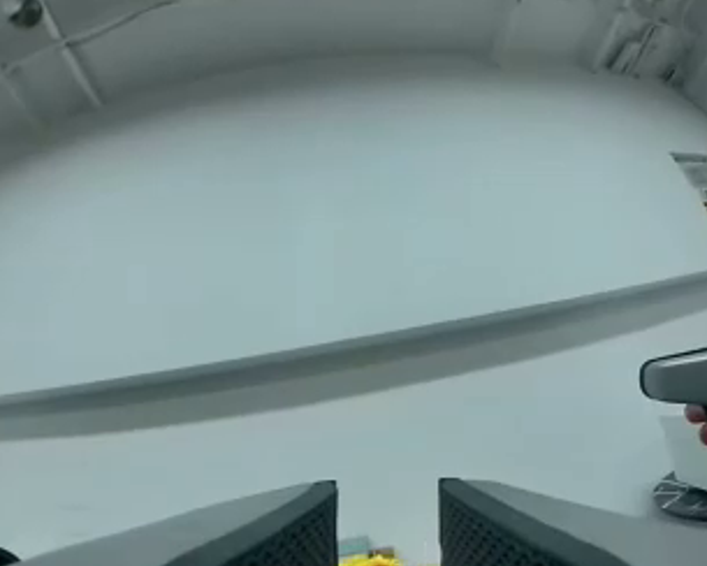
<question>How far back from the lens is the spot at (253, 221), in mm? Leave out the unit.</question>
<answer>1313</answer>
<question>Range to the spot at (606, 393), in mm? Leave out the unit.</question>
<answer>1125</answer>
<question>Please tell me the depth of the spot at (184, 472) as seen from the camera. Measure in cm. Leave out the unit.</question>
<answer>106.3</answer>
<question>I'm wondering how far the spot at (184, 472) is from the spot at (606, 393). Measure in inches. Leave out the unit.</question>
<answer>63.2</answer>
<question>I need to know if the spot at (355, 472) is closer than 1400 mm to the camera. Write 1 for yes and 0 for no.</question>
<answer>1</answer>
